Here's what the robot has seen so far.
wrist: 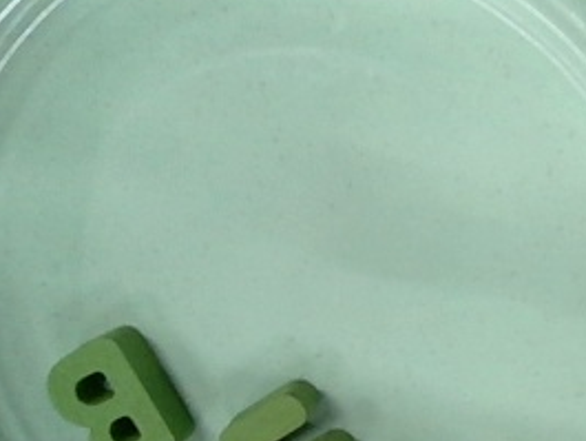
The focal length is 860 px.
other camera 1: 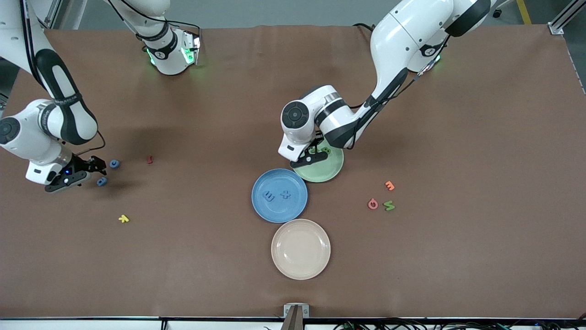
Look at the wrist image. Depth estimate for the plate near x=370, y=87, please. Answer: 0.176 metres.
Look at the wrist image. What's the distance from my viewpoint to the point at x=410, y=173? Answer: 0.177 metres.
